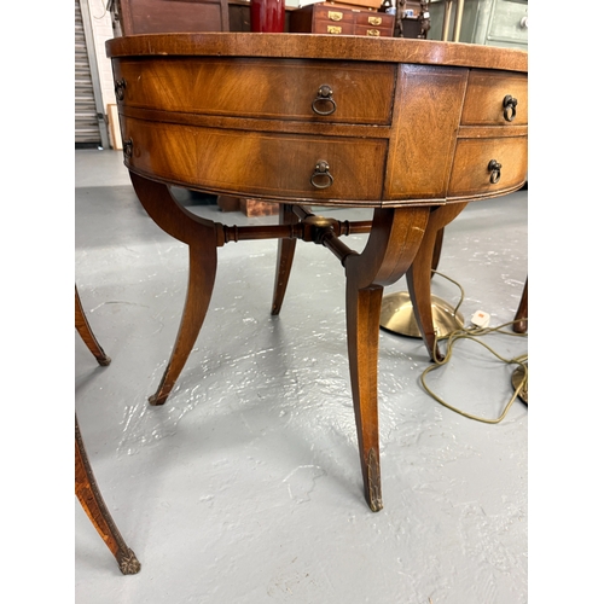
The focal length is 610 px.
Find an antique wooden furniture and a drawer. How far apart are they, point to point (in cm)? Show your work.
Antique wooden furniture: at (320, 156), depth ≈ 98.1 cm
Drawer: at (261, 88), depth ≈ 95.5 cm
Difference in the image plane ≈ 13.7 cm
Depth difference = 98.1 − 95.5 = 2.6 cm
Total distance = √(difference in the image plane² + depth difference²) = √(13.7² + 2.6²) = 13.9 cm
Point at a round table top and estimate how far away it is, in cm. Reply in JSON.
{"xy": [320, 47], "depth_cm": 91.1}
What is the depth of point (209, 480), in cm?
138.3
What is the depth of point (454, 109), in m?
0.980
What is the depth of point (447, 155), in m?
1.005
